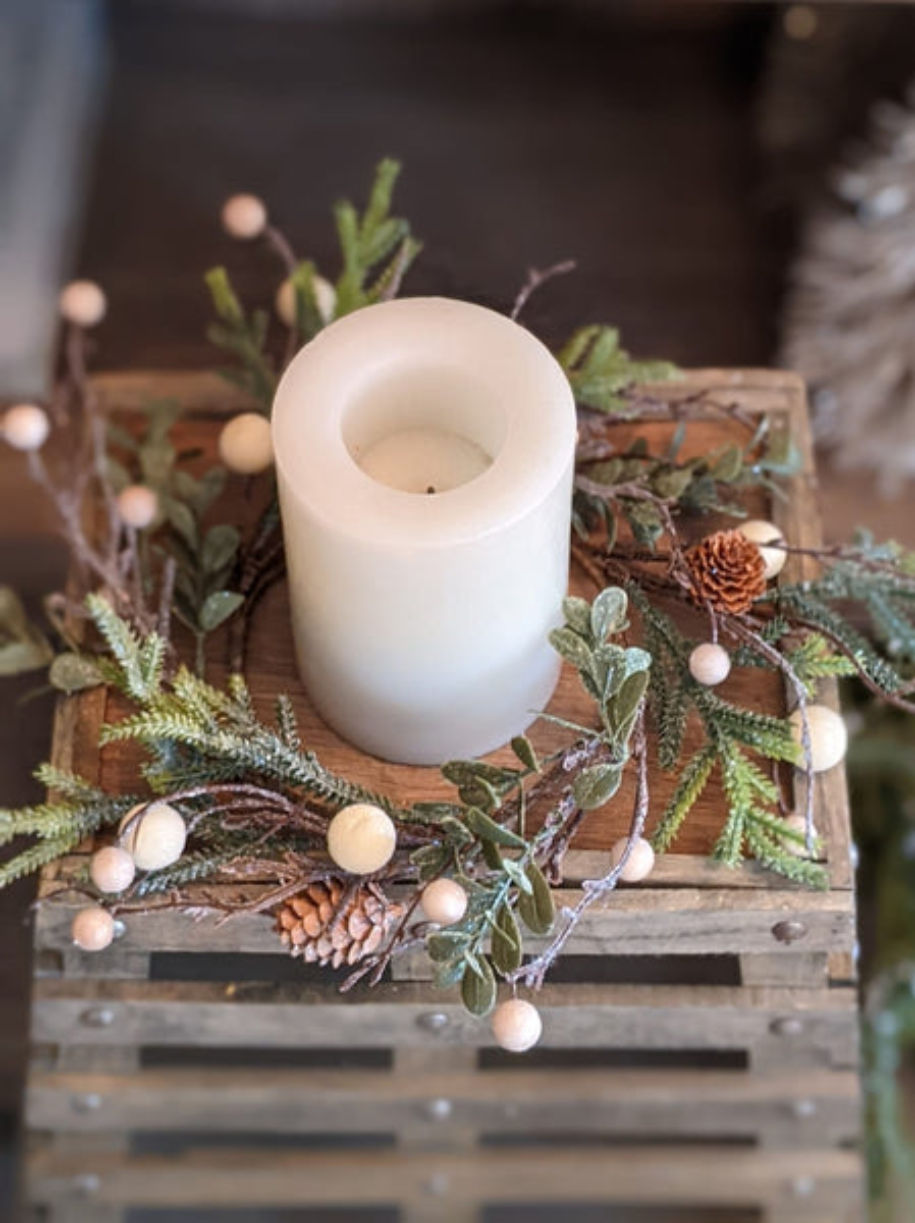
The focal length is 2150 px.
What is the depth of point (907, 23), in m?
0.843
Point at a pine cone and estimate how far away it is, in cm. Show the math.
Position in the image: (335, 922)
Endpoints: (278, 930), (402, 910)
Size in pixels = √((402 − 278)² + (930 − 910)²) = 126 px
Actual size ≈ 3.2 cm
Depth = focal length × actual size / size in pixels = 2150 × 3.2 / 126 = 54.6 cm
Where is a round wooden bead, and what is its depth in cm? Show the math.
Position in the image: (361, 838)
Endpoints: (357, 804), (365, 873)
Size in pixels = √((365 − 357)² + (873 − 804)²) = 69 px
Actual size ≈ 1.7 cm
Depth = focal length × actual size / size in pixels = 2150 × 1.7 / 69 = 53.0 cm
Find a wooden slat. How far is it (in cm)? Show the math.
Position in the image: (461, 1177)
Endpoints: (27, 1171), (858, 1177)
Size in pixels = √((858 − 27)² + (1177 − 1171)²) = 831 px
Actual size ≈ 28.4 cm
Depth = focal length × actual size / size in pixels = 2150 × 28.4 / 831 = 73.5 cm
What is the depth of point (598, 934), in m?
0.577
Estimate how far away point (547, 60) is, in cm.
96.9
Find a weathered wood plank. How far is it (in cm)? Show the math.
Position in the image: (449, 1099)
Endpoints: (27, 1099), (852, 1105)
Size in pixels = √((852 − 27)² + (1105 − 1099)²) = 825 px
Actual size ≈ 26.7 cm
Depth = focal length × actual size / size in pixels = 2150 × 26.7 / 825 = 69.6 cm
